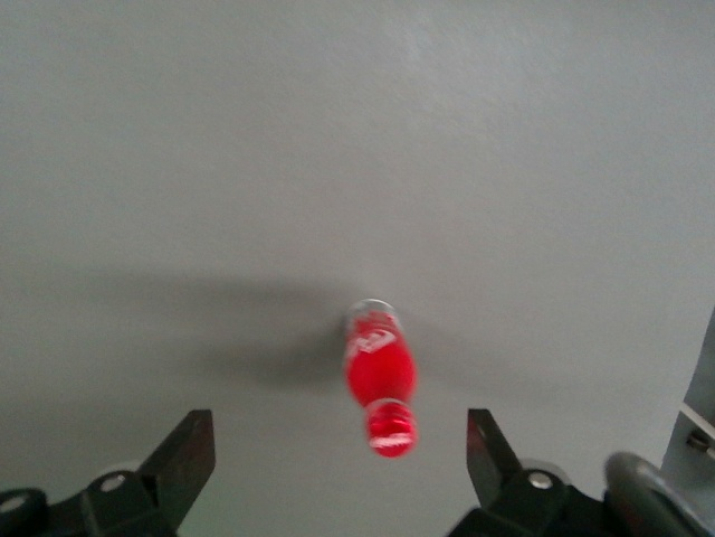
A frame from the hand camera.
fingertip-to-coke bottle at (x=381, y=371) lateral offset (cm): 2.1 to the right
